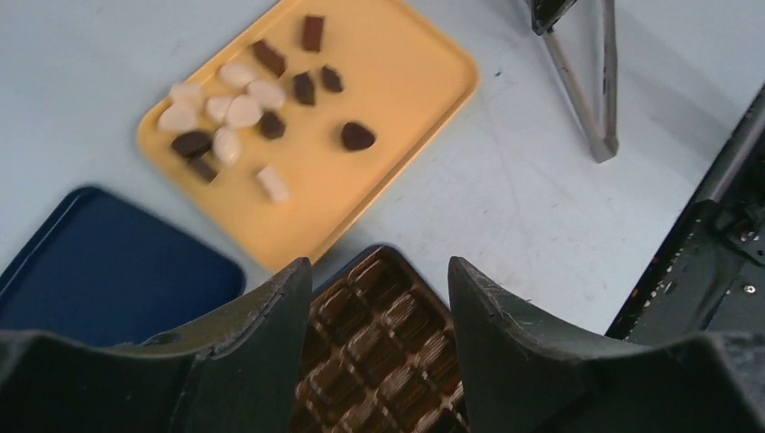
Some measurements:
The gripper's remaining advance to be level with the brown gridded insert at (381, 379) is 0.8 inches.
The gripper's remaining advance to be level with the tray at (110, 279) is 3.9 inches.
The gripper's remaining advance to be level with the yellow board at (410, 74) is 12.0 inches.
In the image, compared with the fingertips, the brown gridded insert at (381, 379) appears lower.
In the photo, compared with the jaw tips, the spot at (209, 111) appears higher.
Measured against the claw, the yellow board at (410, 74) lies right.
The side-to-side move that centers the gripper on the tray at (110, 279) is 9.7 inches left.
